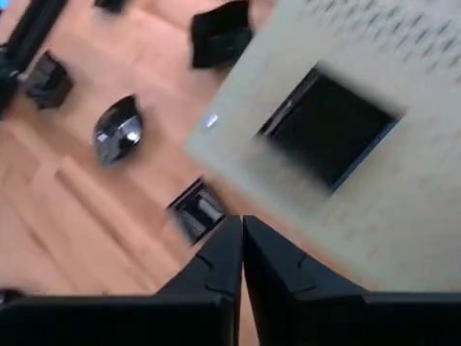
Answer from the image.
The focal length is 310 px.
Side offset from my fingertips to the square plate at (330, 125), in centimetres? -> Approximately 6.0 centimetres right.
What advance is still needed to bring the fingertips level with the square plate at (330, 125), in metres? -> Something like 0.093 metres.
